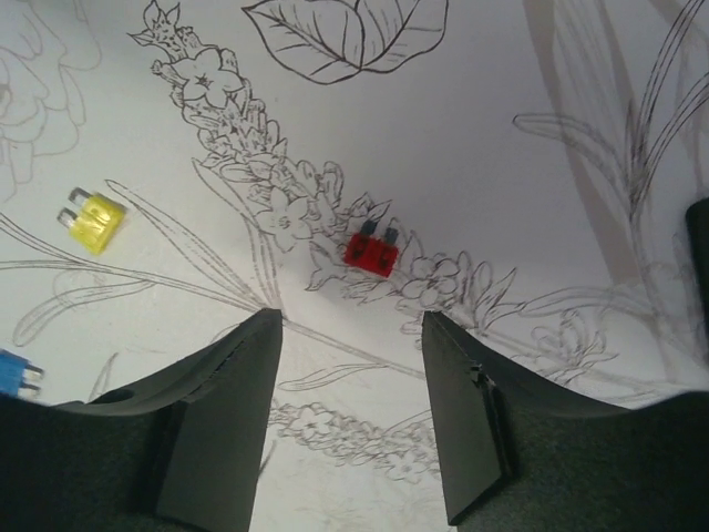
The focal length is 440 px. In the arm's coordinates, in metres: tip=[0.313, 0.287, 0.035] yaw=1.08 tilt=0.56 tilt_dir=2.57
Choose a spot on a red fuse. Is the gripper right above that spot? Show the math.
Red fuse: pixel (370, 254)
Going straight down, the gripper lands at: (340, 293)
Offset right in the image: about 0.011 m
Offset up in the image: about 0.017 m
Image right, in the arm's axes = (cos(yaw), sin(yaw)) = (cos(1.08), sin(1.08)) = (0.471, 0.882)
Image up, in the arm's axes = (-sin(yaw), cos(yaw)) = (-0.882, 0.471)
Move = offset right * image right + offset up * image up = 0.011 * (0.471, 0.882) + 0.017 * (-0.882, 0.471) = (-0.010, 0.018) m
Goal = tip + move = (0.313, 0.287) + (-0.010, 0.018) = (0.303, 0.305) m
Distance to move = sqrt((-0.010)^2 + 0.018^2) = 0.021 m
Lined up (within 0.02 m)? 0.021 >= 0.02, so no
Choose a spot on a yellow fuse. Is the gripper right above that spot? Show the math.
Yellow fuse: pixel (100, 216)
Going straight down, the gripper lands at: (340, 293)
Offset right in the image: about -0.087 m
Offset up in the image: about 0.033 m
Image right, in the arm's axes = (cos(yaw), sin(yaw)) = (cos(1.08), sin(1.08)) = (0.471, 0.882)
Image up, in the arm's axes = (-sin(yaw), cos(yaw)) = (-0.882, 0.471)
Move = offset right * image right + offset up * image up = -0.087 * (0.471, 0.882) + 0.033 * (-0.882, 0.471) = (-0.070, -0.061) m
Goal = tip + move = (0.313, 0.287) + (-0.070, -0.061) = (0.243, 0.226) m
Distance to move = sqrt((-0.070)^2 + (-0.061)^2) = 0.093 m
Lined up (within 0.02 m)? 0.093 >= 0.02, so no
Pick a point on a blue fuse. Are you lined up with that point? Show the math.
Blue fuse: pixel (18, 374)
Going straight down, the gripper lands at: (340, 293)
Offset right in the image: about -0.135 m
Offset up in the image: about -0.034 m
Image right, in the arm's axes = (cos(yaw), sin(yaw)) = (cos(1.08), sin(1.08)) = (0.471, 0.882)
Image up, in the arm's axes = (-sin(yaw), cos(yaw)) = (-0.882, 0.471)
Move = offset right * image right + offset up * image up = -0.135 * (0.471, 0.882) + (-0.034) * (-0.882, 0.471) = (-0.034, -0.135) m
Goal = tip + move = (0.313, 0.287) + (-0.034, -0.135) = (0.279, 0.152) m
Distance to move = sqrt((-0.034)^2 + (-0.135)^2) = 0.139 m
Lined up (within 0.02 m)? 0.139 >= 0.02, so no
